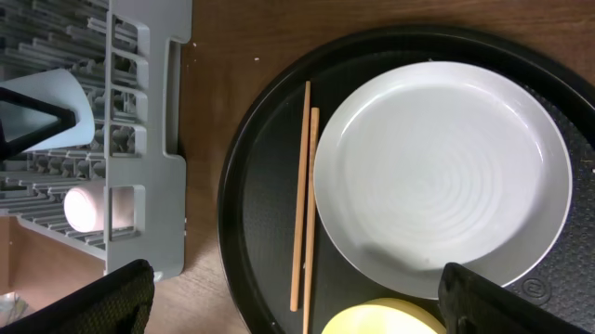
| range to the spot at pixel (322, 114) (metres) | 0.30 |
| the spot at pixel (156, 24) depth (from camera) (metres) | 0.36 |
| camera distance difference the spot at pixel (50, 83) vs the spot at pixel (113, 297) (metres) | 0.22 |
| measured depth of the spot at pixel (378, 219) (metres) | 0.28 |
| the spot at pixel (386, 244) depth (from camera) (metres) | 0.27 |
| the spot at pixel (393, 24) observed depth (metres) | 0.27 |
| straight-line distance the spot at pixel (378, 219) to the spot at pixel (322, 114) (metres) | 0.12 |
